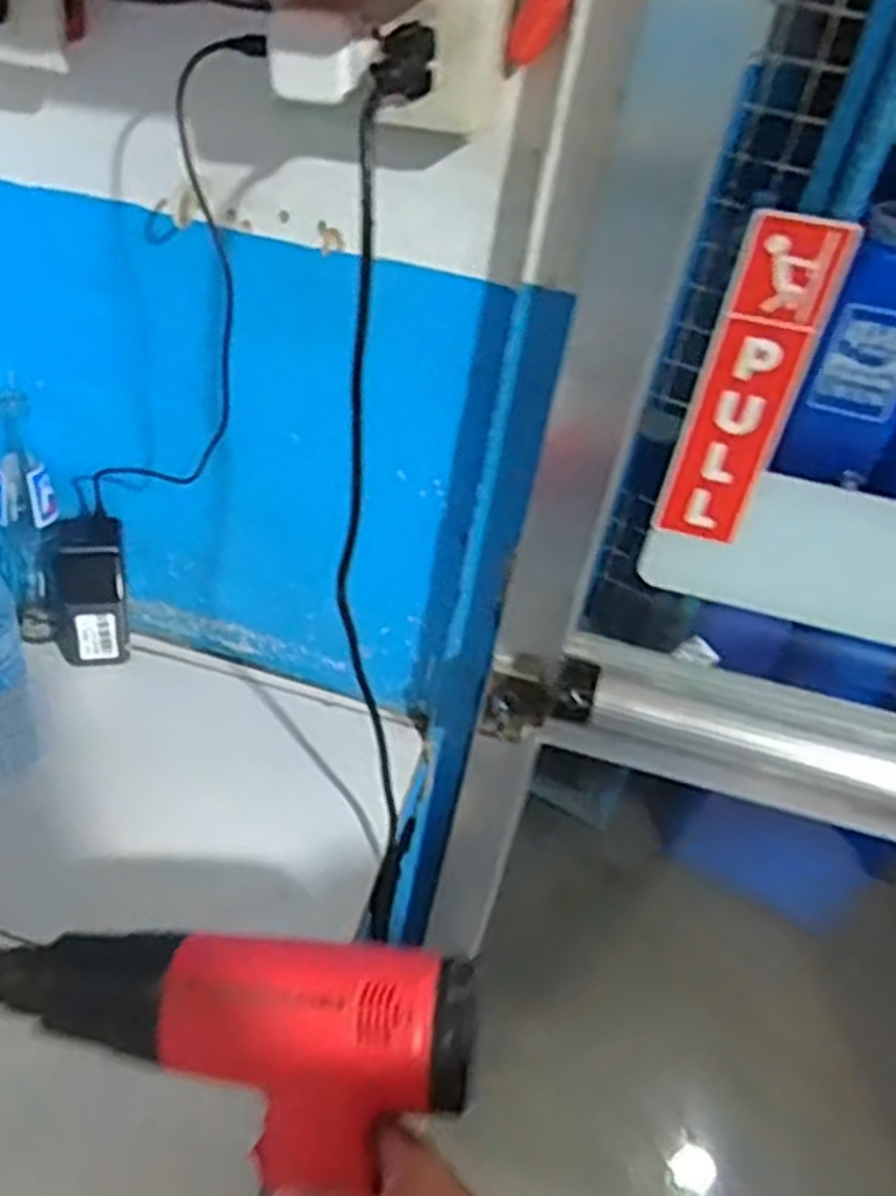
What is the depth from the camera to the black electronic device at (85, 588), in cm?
82.3
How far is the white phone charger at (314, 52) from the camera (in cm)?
49.6
